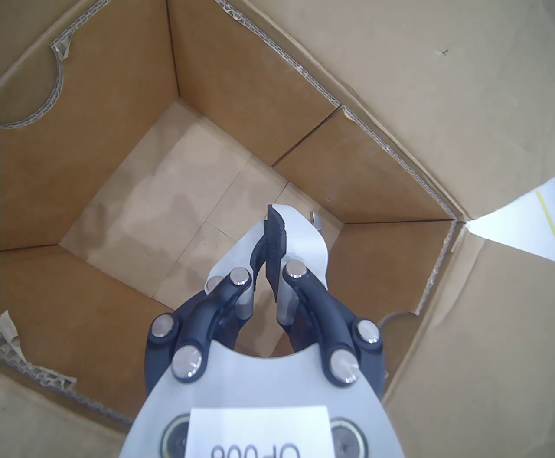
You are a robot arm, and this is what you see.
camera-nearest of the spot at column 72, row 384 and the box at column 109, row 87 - The spot at column 72, row 384
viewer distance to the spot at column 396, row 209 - 20.7 centimetres
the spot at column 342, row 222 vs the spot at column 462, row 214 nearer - The spot at column 462, row 214
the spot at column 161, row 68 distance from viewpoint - 18.4 centimetres
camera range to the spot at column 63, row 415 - 8.6 centimetres
